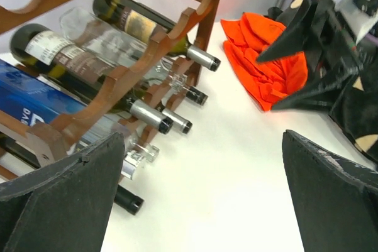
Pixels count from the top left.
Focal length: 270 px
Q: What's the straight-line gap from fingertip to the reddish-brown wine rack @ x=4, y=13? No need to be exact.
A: 15 inches
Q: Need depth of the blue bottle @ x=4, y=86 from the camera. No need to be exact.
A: 14 inches
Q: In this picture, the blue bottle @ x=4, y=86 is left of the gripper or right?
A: left
